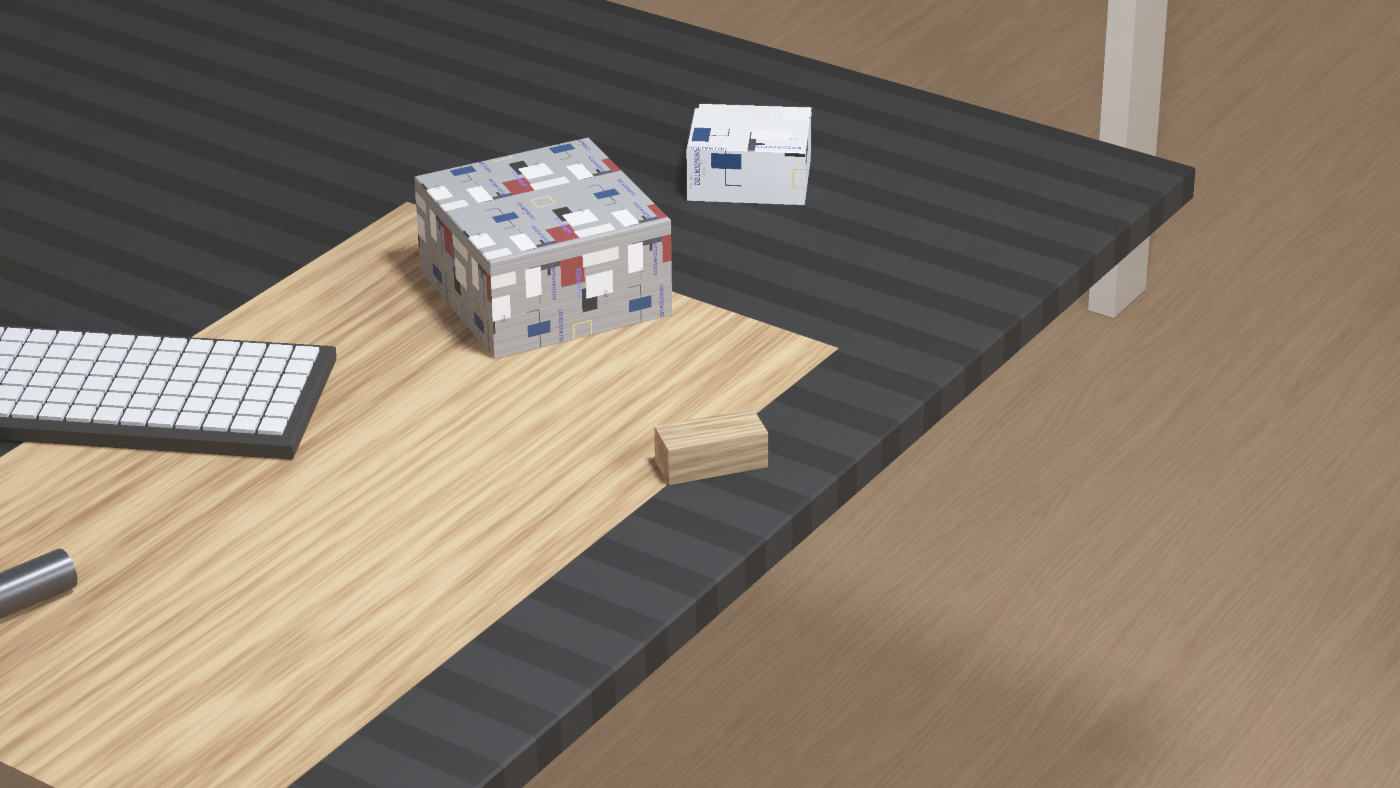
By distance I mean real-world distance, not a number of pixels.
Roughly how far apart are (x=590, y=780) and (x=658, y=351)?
1062 millimetres

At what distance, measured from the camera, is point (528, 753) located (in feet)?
6.303

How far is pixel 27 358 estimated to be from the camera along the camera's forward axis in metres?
2.263

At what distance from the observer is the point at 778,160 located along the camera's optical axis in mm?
2463

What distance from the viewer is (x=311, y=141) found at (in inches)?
101.50

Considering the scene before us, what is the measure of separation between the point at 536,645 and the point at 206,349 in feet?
1.342

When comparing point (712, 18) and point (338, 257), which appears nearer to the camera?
point (338, 257)

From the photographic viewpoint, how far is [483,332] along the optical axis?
7.541 feet

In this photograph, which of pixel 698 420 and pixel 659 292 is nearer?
pixel 698 420

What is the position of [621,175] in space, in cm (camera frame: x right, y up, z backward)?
(-5.7, 15.8, -235.7)

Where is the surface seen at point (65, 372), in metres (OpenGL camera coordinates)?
(-0.439, 0.015, -2.247)

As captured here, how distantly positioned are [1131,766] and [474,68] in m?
1.078

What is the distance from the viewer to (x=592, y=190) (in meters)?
2.337

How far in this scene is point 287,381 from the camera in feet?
7.331

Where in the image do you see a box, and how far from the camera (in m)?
(543, 247), 2.266 m

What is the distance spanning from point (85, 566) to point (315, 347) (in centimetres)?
27.3

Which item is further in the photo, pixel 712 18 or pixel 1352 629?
pixel 712 18

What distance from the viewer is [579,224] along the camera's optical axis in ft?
7.527
